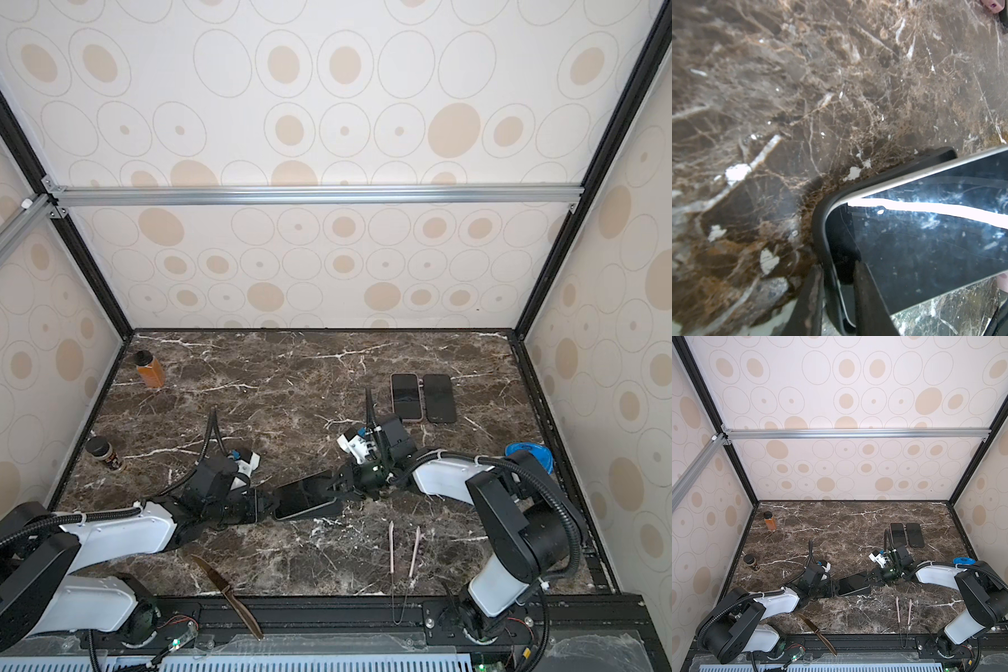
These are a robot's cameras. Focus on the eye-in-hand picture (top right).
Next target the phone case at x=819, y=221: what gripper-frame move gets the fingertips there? left by 0.8 cm, up by 2.7 cm, forward by 0.7 cm
